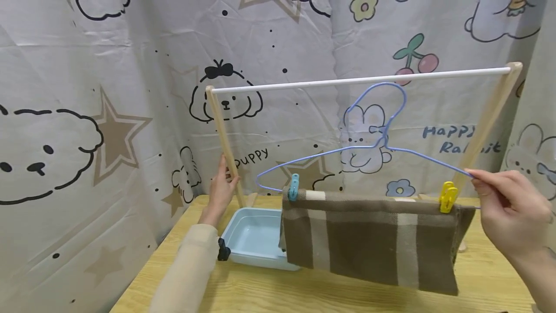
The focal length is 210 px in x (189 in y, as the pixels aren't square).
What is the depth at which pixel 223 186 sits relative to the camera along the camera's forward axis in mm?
551

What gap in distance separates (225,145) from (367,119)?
0.43 meters

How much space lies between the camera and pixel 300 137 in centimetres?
67.6

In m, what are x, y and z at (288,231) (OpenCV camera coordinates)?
(0.018, 0.155, 0.404)

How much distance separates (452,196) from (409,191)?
0.45 meters

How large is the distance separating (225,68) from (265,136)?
0.25 meters

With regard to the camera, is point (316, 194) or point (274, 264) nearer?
point (316, 194)

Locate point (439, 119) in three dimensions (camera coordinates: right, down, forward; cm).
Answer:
(46.2, -12.0, 61.2)

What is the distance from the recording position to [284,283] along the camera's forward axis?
1.647 feet

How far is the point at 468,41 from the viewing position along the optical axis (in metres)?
0.52

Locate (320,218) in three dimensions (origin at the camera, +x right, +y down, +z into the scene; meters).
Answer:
(0.075, 0.121, 0.381)

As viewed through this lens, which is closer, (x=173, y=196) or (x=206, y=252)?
(x=206, y=252)

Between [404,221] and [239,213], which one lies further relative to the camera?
[239,213]

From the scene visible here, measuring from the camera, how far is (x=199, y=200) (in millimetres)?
817

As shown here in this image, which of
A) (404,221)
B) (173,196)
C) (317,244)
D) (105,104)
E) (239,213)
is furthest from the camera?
(173,196)

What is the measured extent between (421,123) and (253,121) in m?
0.50

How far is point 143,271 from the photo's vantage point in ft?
1.84

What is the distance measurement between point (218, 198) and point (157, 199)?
0.25 meters

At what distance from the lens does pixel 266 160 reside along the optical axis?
742mm

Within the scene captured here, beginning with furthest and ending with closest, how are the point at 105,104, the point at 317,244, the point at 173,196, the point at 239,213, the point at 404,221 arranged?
the point at 173,196 > the point at 239,213 > the point at 105,104 > the point at 317,244 > the point at 404,221

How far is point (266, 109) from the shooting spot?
0.65 metres

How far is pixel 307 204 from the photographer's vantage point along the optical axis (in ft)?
1.24

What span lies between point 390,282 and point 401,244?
98 millimetres
